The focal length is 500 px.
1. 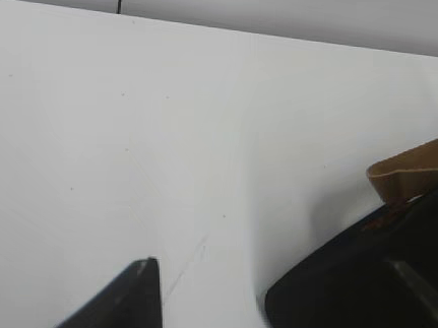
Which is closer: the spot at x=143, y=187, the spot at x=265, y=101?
It looks like the spot at x=143, y=187 is nearer.
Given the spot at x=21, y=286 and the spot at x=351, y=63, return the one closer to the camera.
The nearer one is the spot at x=21, y=286.
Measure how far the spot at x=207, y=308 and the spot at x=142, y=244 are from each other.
I get 5.3 cm.
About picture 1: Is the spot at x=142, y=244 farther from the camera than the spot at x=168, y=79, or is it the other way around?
Probably the spot at x=168, y=79.
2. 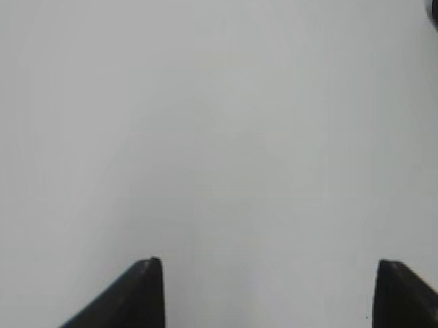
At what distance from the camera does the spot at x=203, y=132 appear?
39.9 cm from the camera.
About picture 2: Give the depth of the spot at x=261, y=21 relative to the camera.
About 45.0 cm from the camera.
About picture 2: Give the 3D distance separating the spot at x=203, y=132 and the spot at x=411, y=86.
Around 18.3 cm, point to point.
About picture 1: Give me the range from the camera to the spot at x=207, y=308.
Depth: 29.0 cm.
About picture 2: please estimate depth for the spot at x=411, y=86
That's 41.7 cm.
